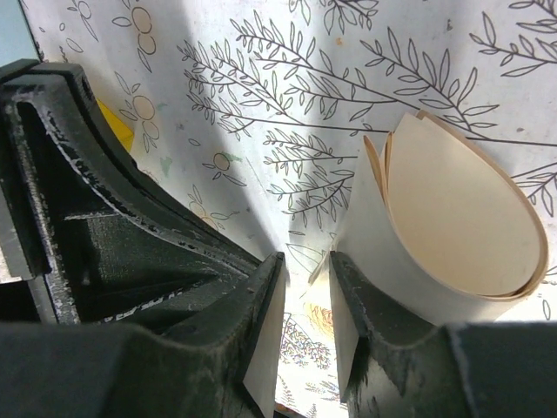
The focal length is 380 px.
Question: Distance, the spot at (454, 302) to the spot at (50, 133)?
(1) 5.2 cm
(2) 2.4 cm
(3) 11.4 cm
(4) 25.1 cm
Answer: 3

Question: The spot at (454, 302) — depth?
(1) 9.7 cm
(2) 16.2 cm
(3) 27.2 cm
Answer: 1

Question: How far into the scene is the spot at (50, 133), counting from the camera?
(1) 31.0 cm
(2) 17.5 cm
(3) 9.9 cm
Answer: 3

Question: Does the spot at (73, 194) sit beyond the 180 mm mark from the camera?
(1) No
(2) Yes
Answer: 1

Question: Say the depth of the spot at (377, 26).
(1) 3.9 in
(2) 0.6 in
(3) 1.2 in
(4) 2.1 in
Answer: 1

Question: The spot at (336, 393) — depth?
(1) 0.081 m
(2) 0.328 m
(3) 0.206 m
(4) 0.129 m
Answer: 3

